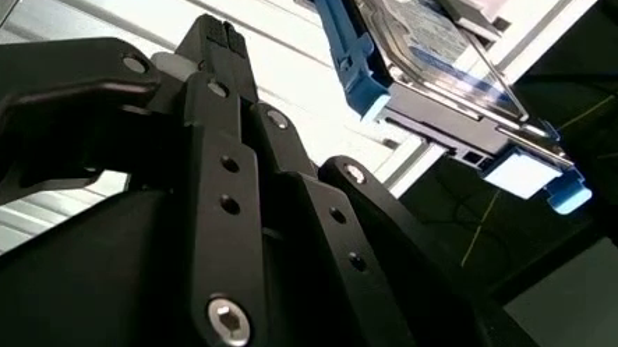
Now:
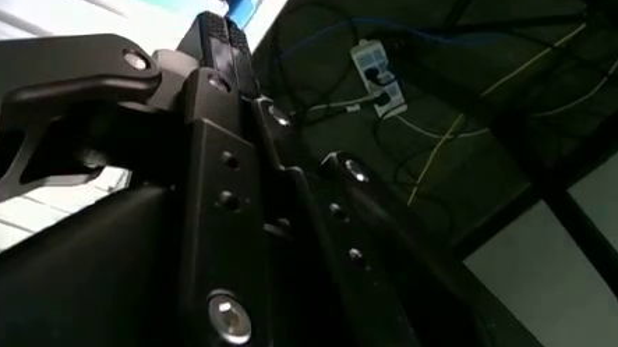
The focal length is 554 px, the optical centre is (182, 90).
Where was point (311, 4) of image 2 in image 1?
hidden
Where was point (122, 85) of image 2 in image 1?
moved
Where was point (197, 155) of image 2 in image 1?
on the gripper
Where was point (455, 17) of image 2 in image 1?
hidden
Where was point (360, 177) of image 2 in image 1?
on the gripper
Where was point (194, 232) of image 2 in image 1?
on the gripper
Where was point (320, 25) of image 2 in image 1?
hidden
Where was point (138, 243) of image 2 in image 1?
on the gripper
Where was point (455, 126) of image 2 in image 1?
hidden
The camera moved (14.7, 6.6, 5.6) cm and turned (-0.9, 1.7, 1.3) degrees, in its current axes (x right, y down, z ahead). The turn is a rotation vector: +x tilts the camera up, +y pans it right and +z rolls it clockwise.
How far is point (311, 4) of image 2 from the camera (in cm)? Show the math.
In image 1: hidden, so can't triangulate
Estimated depth ≈ 129.3 cm
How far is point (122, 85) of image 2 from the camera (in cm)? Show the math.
In image 1: it moved, so can't triangulate
Estimated depth ≈ 11.1 cm
